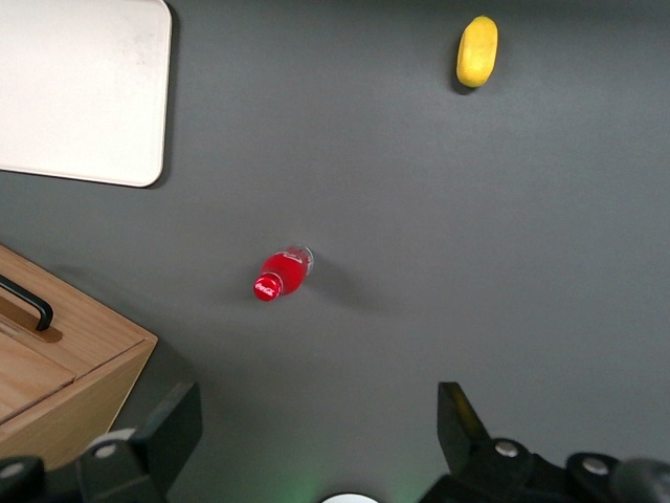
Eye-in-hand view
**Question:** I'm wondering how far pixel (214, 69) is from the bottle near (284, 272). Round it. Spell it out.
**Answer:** Thirty-three centimetres

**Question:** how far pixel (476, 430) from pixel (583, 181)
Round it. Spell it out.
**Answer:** Fifty-eight centimetres

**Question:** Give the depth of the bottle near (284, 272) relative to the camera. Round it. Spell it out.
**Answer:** Forty-seven centimetres

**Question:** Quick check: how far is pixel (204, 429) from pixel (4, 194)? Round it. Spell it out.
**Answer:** Forty-eight centimetres

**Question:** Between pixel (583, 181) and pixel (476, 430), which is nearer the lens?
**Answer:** Pixel (476, 430)

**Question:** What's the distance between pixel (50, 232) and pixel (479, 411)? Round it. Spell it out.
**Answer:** Seventy-three centimetres

